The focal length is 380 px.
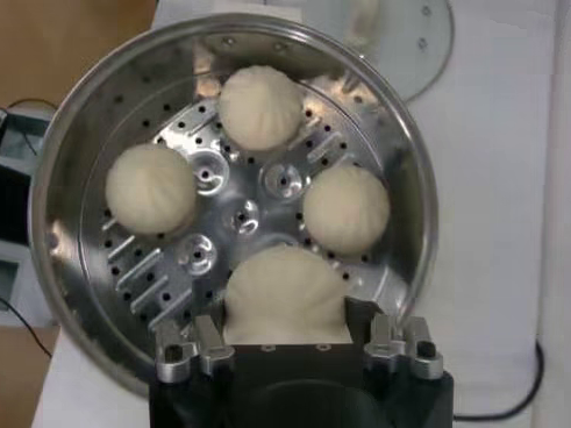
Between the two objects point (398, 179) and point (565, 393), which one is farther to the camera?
point (565, 393)

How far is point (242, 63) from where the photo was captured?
35.0cm

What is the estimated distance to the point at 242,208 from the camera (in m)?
0.343

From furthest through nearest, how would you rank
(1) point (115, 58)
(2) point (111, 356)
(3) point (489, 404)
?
(3) point (489, 404)
(1) point (115, 58)
(2) point (111, 356)

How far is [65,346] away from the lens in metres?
0.442

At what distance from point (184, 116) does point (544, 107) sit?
1.719ft

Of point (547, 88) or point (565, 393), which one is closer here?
point (565, 393)

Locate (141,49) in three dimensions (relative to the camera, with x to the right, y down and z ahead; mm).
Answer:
(-113, -128, 295)

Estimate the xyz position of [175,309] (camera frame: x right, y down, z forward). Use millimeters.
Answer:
(-95, 82, 321)

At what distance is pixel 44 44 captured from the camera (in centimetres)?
131.7

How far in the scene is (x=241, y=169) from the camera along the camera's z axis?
0.351 m

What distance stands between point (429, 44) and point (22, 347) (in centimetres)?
130.9

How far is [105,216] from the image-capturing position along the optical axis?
1.084 feet

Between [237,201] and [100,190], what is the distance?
12.2cm

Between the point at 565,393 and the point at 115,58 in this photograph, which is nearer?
the point at 115,58

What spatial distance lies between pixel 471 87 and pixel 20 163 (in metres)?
1.064

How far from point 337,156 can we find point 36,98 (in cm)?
133.4

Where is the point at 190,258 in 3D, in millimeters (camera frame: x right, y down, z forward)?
(-84, 39, 331)

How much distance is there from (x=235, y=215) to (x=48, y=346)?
1.093 metres

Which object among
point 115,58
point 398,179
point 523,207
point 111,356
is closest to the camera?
point 111,356

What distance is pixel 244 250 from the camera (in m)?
0.337

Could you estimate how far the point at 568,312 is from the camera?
0.497m

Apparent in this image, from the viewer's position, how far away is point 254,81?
1.066ft
